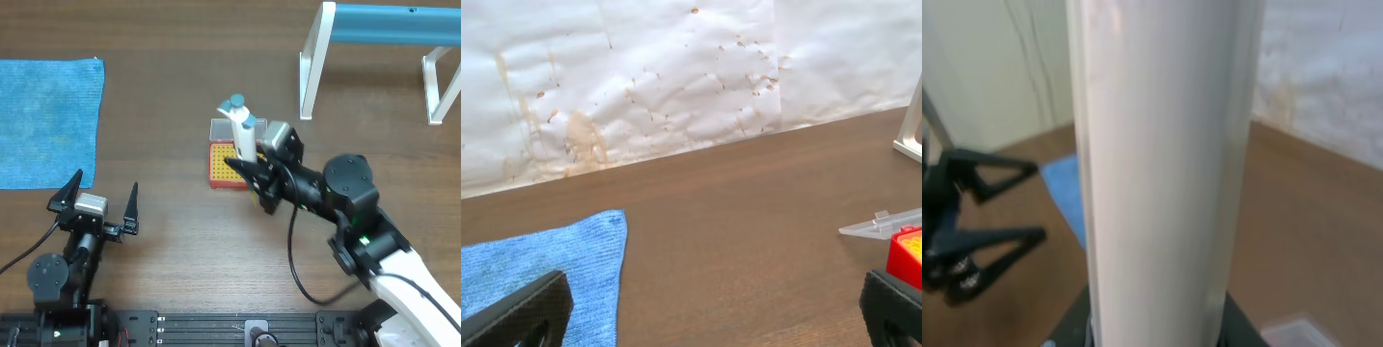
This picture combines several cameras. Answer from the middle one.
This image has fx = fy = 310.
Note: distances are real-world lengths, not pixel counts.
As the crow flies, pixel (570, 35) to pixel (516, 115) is 0.17 meters.
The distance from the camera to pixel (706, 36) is 0.55 meters.
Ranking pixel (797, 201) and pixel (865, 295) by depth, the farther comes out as pixel (797, 201).
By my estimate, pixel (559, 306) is 0.10 meters from the camera.
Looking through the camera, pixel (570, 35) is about 0.52 meters away.
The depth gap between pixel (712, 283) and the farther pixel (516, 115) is 0.24 meters.
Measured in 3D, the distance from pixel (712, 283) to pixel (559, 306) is 0.24 meters.
